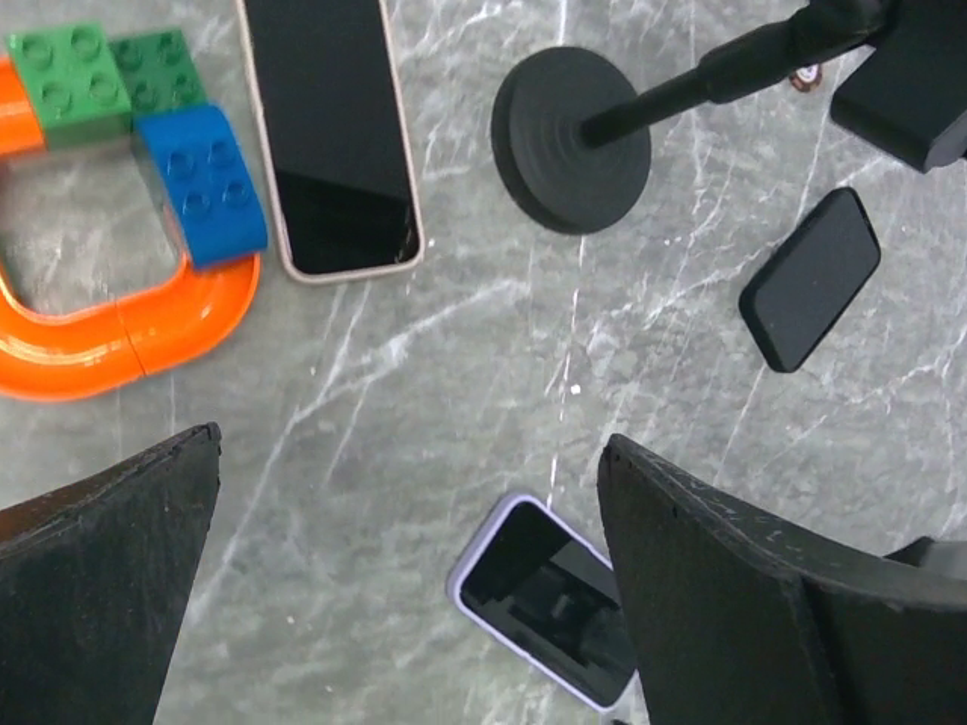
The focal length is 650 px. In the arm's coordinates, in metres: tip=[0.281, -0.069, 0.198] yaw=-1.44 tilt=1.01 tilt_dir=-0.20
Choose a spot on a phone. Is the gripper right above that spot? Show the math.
Phone: pixel (316, 46)
Spot straight below the gripper: (247, 414)
Offset right in the picture: about 0.025 m
Offset up in the picture: about 0.180 m
Picture right, in the arm's axes = (cos(yaw), sin(yaw)) = (cos(-1.44), sin(-1.44)) = (0.130, -0.991)
Picture up, in the arm's axes = (-sin(yaw), cos(yaw)) = (0.991, 0.130)
Move = offset right * picture right + offset up * picture up = 0.025 * (0.130, -0.991) + 0.180 * (0.991, 0.130) = (0.182, -0.001) m
New position = tip + move = (0.281, -0.069) + (0.182, -0.001) = (0.463, -0.070) m
Distance to move = sqrt(0.182^2 + (-0.001)^2) = 0.182 m
Lined up (within 0.02 m)? 0.182 >= 0.02, so no
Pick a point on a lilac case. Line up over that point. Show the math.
Lilac case: pixel (512, 499)
Spot straight below the gripper: (247, 414)
Offset right in the picture: about 0.151 m
Offset up in the picture: about -0.050 m
Picture right, in the arm's axes = (cos(yaw), sin(yaw)) = (cos(-1.44), sin(-1.44)) = (0.130, -0.991)
Picture up, in the arm's axes = (-sin(yaw), cos(yaw)) = (0.991, 0.130)
Move = offset right * picture right + offset up * picture up = 0.151 * (0.130, -0.991) + (-0.050) * (0.991, 0.130) = (-0.030, -0.156) m
New position = tip + move = (0.281, -0.069) + (-0.030, -0.156) = (0.251, -0.225) m
Distance to move = sqrt((-0.030)^2 + (-0.156)^2) = 0.159 m
Lined up before the move (within 0.02 m)? 0.159 >= 0.02, so no
